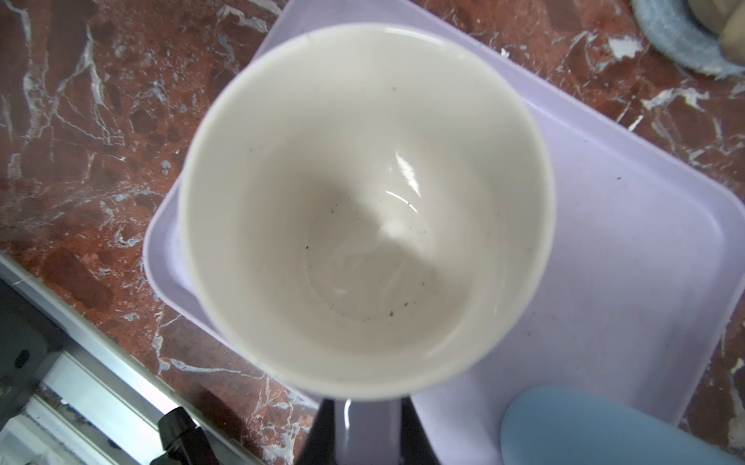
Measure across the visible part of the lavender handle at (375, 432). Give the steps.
Physical size: about 1.6 cm
Opposite edges: (335, 432), (400, 432)
Size in pixels = 400 - 335 = 65 px
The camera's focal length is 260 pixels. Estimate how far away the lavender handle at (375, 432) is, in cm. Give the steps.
Depth = focal length * physical size / size in pixels = 260 * 1.6 / 65 = 6.4 cm
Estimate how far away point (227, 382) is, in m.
0.163
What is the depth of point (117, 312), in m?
0.168
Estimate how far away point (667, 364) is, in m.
0.155
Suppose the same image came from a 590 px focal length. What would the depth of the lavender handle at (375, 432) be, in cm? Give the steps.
Depth = focal length * physical size / size in pixels = 590 * 1.6 / 65 = 14.5 cm
